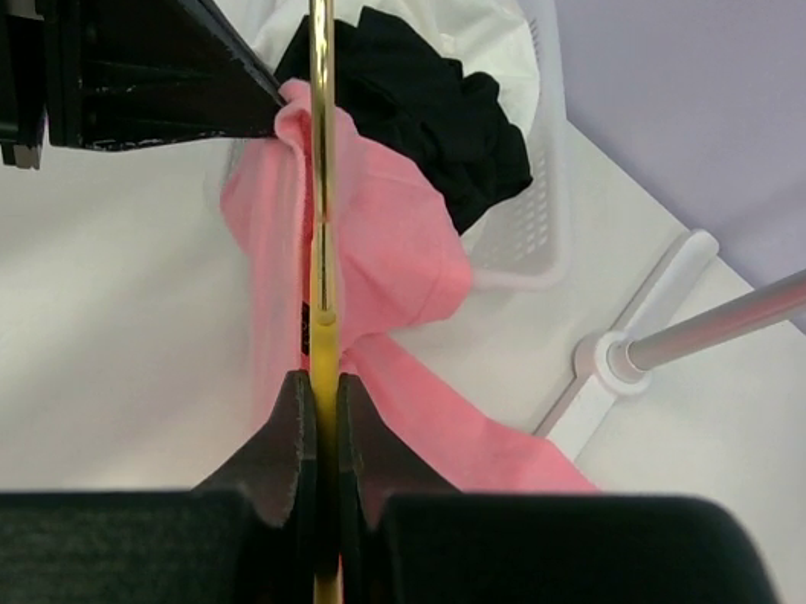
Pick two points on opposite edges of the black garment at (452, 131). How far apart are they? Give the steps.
True size ≈ 19.0 cm
Edges: (342, 22), (515, 194)
Size in the image = √((515 - 342)² + (194 - 22)²) = 244 px
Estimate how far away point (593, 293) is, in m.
0.546
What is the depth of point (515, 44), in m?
0.511
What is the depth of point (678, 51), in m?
0.517
